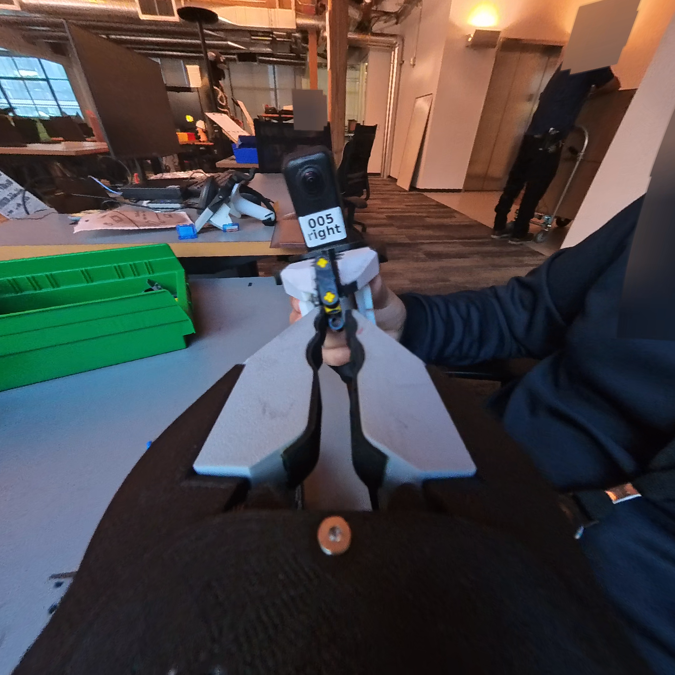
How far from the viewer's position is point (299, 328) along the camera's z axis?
4.46 inches

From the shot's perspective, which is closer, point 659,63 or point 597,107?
point 659,63

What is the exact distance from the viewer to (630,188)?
6.549ft

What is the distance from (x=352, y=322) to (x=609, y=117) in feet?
15.241

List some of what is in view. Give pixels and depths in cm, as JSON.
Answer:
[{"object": "green bin", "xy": [91, 303], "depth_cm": 32.9}, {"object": "grey table", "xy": [91, 438], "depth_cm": 30.0}, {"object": "person", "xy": [547, 164], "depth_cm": 275.3}]

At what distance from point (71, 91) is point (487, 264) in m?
7.173

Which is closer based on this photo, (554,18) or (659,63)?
(659,63)

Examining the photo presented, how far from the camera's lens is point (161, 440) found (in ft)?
0.230

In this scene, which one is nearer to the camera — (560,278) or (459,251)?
(560,278)

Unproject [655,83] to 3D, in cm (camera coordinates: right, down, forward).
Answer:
(207.5, -165.7, 185.0)

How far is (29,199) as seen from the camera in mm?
2479

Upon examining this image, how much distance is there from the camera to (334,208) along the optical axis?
259mm

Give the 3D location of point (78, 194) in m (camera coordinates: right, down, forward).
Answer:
(-0.743, -0.411, 0.812)

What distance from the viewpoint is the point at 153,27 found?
473.1cm

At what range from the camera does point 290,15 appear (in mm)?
4971

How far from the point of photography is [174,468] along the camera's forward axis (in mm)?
64

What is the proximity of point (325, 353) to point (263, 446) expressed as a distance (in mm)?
184

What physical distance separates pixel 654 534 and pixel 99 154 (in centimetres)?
393.6
